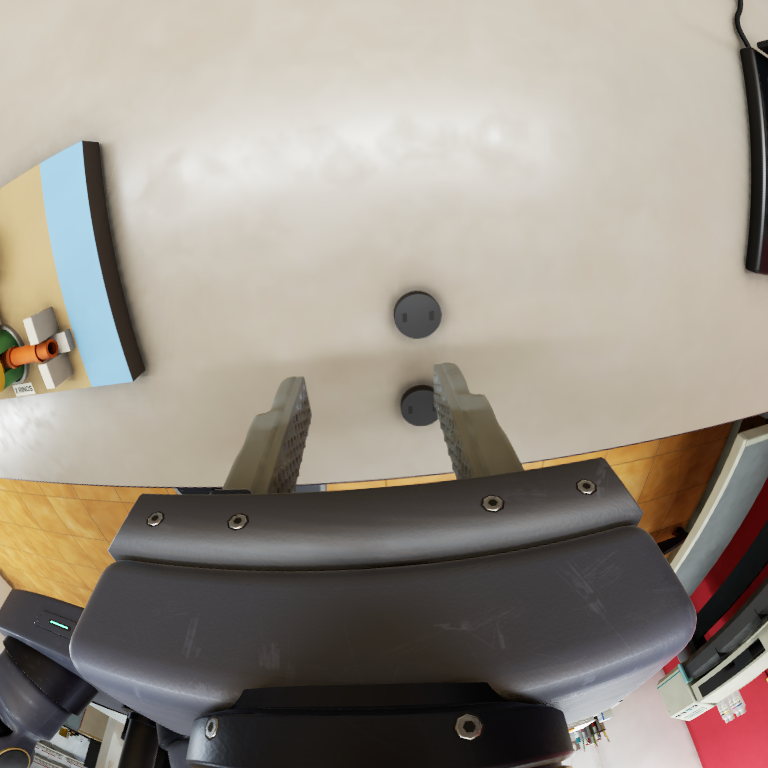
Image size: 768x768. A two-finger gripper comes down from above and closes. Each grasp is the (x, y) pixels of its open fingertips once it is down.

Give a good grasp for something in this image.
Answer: [[379, 326], [451, 297]]

